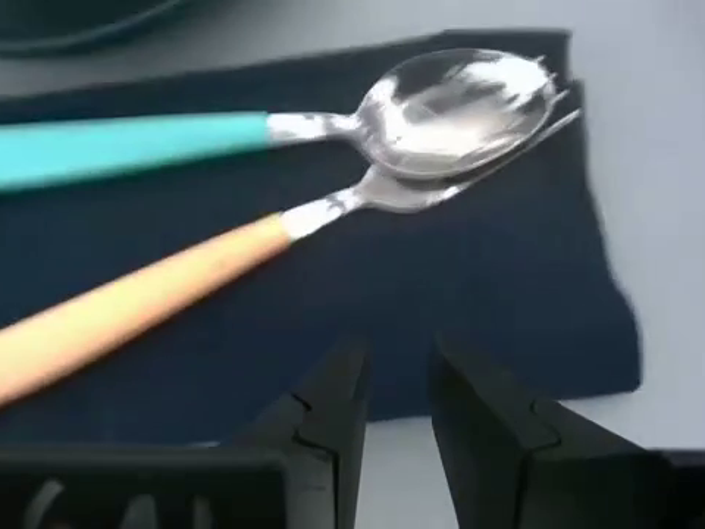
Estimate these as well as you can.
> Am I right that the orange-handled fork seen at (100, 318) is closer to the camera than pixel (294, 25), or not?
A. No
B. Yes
B
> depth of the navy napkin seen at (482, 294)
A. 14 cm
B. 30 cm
A
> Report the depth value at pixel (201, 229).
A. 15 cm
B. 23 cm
A
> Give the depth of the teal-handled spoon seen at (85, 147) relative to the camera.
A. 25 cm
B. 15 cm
B
